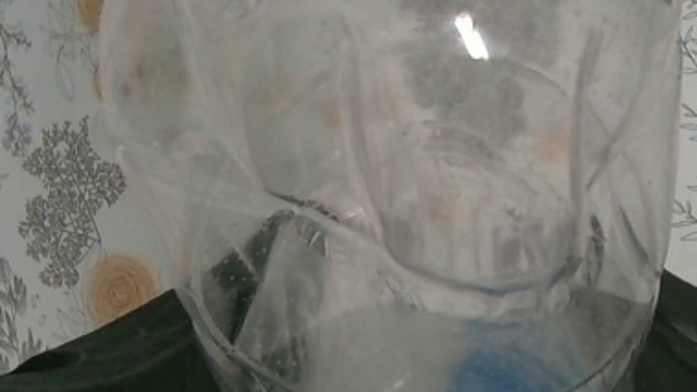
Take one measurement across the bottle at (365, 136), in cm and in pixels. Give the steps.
Real size: about 25.9 cm
Edge pixels: (114, 136), (674, 136)
Size in pixels = 674 - 114 = 560 px
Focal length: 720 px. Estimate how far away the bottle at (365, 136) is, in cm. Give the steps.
Depth = focal length * real size / size in pixels = 720 * 25.9 / 560 = 33.3 cm
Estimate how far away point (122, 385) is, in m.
0.064
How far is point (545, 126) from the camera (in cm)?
30.3
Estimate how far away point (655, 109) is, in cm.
29.3
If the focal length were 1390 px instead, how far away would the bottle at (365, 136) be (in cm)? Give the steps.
Depth = focal length * real size / size in pixels = 1390 * 25.9 / 560 = 64.3 cm
